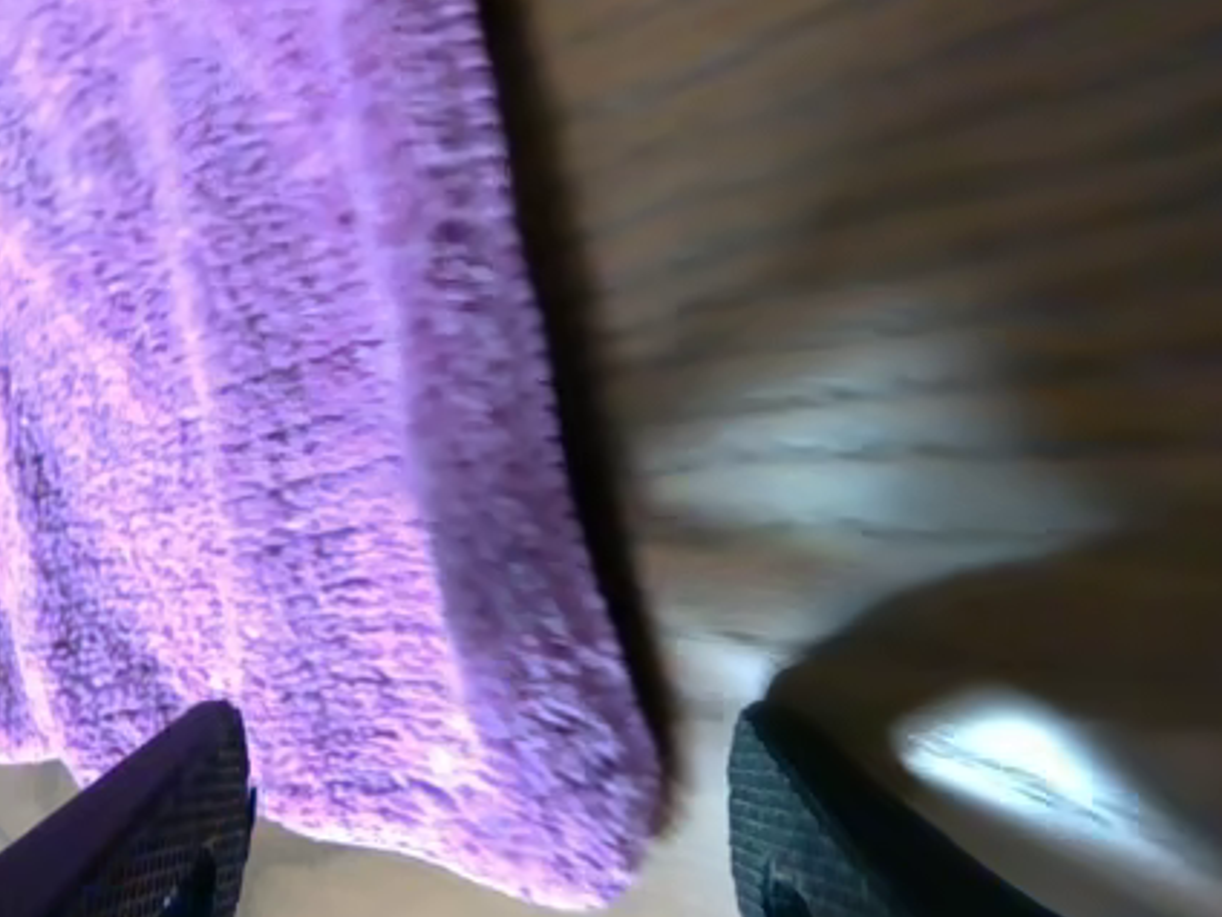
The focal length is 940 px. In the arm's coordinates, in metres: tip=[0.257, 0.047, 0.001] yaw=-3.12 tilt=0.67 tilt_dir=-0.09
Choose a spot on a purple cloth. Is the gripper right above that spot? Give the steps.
Purple cloth: pixel (99, 151)
Spot straight below the gripper: (563, 704)
Gap right in the image ≈ -0.088 m
Gap up in the image ≈ 0.056 m
Image right, in the arm's axes = (cos(yaw), sin(yaw)) = (cos(-3.12), sin(-3.12)) = (-1.000, -0.022)
Image up, in the arm's axes = (-sin(yaw), cos(yaw)) = (0.022, -1.000)
Move = gap right · image right + gap up · image up = -0.088 · (-1.000, -0.022) + 0.056 · (0.022, -1.000) = (0.089, -0.054) m
Goal = tip + move = (0.257, 0.047) + (0.089, -0.054) = (0.346, -0.007) m
Distance to move = √(0.089² + (-0.054)²) = 0.104 m
Lined up (within 0.02 m)? 0.104 ≥ 0.02, so no
